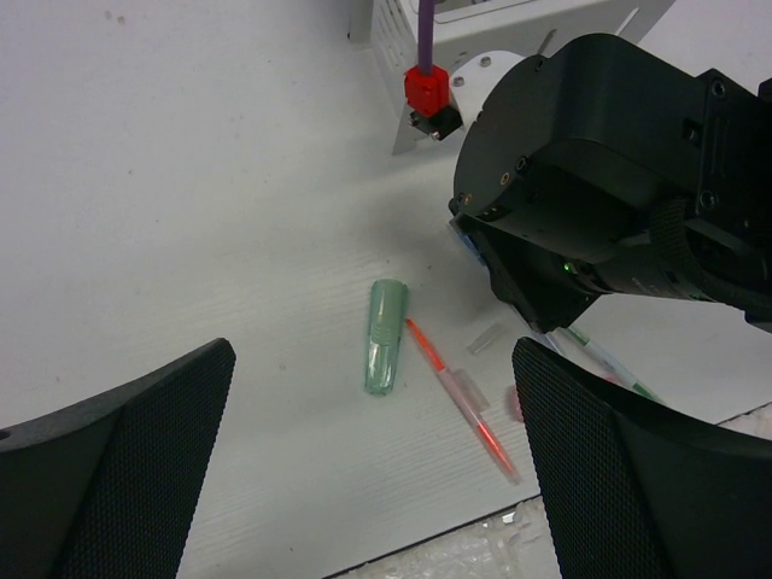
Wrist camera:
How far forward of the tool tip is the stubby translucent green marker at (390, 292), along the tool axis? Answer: 15.2 centimetres
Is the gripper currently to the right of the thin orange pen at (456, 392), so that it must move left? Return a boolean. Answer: false
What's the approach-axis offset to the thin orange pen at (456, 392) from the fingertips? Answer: 9.7 centimetres
